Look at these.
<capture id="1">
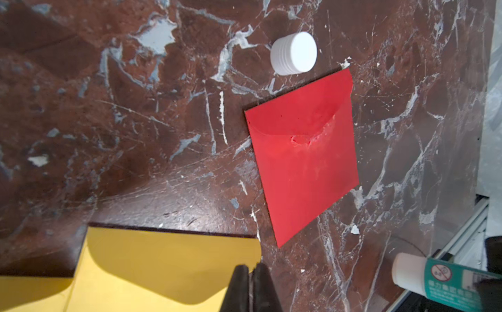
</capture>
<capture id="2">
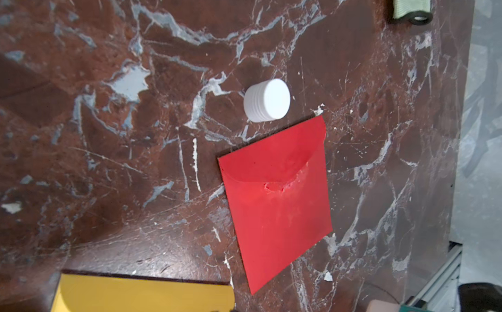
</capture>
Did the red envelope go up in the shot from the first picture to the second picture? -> No.
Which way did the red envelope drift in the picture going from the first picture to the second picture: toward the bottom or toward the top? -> Toward the bottom.
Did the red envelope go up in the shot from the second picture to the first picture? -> Yes.
